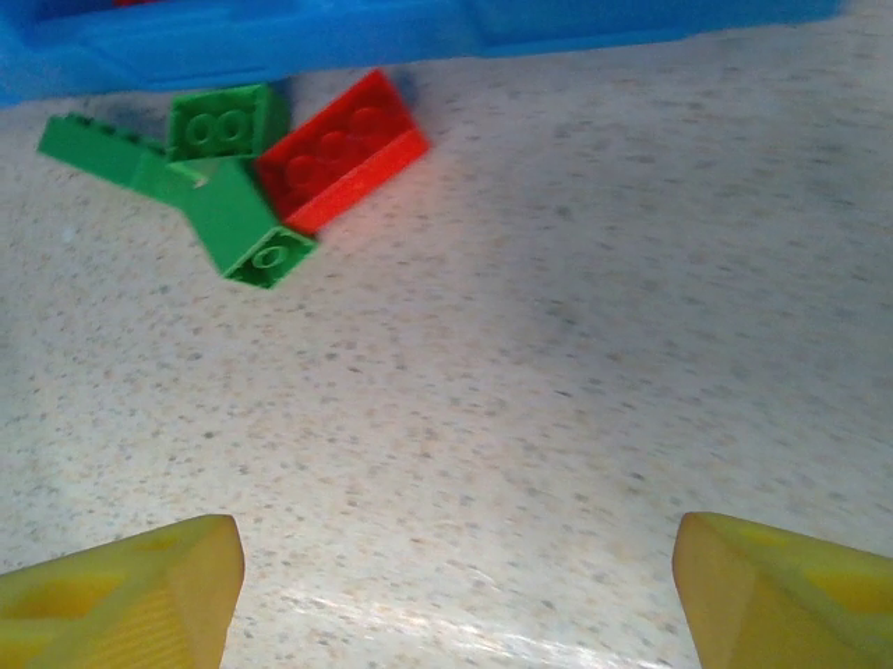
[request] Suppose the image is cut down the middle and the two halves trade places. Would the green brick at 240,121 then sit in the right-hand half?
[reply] yes
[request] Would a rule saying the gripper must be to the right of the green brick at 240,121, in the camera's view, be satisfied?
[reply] yes
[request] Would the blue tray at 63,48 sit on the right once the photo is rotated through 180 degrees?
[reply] yes
